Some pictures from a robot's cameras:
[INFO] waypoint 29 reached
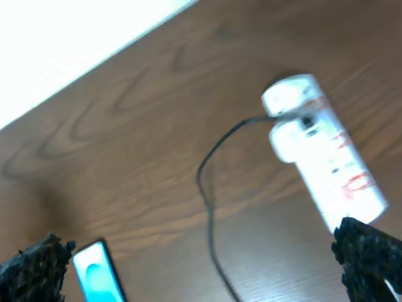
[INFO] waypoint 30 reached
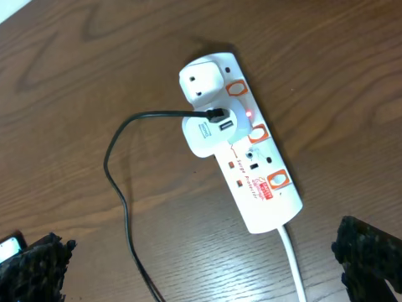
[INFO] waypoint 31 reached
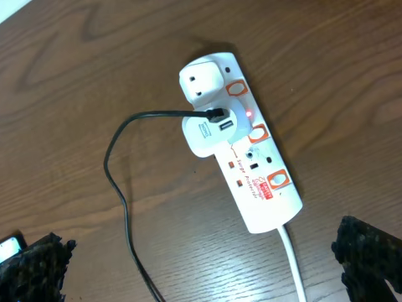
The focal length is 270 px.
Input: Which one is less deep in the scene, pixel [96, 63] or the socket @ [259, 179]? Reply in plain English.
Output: Closer: the socket @ [259, 179]
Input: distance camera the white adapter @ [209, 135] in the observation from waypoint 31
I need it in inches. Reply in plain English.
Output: 11 inches or so.
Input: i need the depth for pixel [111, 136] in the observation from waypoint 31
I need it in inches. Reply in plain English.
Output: Close to 15 inches.
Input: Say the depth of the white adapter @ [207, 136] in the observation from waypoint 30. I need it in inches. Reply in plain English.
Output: The depth is 11 inches.
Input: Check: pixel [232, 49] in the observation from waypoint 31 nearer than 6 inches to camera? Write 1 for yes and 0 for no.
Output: 0
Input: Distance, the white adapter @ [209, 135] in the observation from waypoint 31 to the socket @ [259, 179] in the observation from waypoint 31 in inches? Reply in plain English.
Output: About 3 inches, straight-line.
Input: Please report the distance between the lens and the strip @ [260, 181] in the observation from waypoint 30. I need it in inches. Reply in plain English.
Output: It's 12 inches away.
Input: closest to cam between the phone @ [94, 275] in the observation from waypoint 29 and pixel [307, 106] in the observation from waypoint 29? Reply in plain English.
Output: The nearer one is pixel [307, 106] in the observation from waypoint 29.
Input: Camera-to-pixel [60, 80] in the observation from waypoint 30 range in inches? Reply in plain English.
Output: Depth: 15 inches.
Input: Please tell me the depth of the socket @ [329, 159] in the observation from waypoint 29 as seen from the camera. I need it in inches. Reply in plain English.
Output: I'd say 14 inches.
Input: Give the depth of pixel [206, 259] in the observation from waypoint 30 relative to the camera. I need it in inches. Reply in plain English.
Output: Looks like 14 inches.
